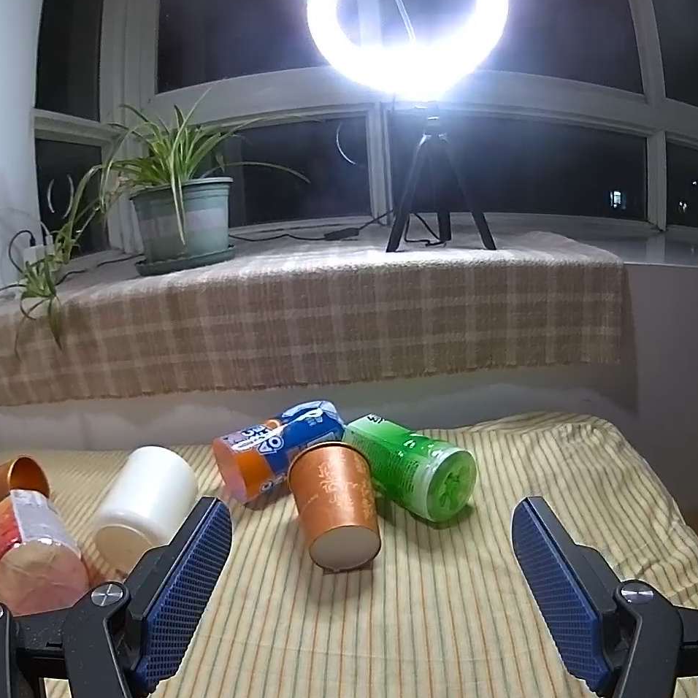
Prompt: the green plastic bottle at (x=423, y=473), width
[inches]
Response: Around 2.3 inches across.

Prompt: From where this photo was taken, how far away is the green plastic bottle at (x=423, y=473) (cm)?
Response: Looks like 33.9 centimeters.

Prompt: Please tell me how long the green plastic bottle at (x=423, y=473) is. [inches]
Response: Looks like 4.8 inches.

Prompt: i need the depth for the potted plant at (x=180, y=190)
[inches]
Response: Estimated at 17.7 inches.

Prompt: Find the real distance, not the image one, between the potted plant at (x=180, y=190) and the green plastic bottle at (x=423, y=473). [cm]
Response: Just about 40.5 centimeters.

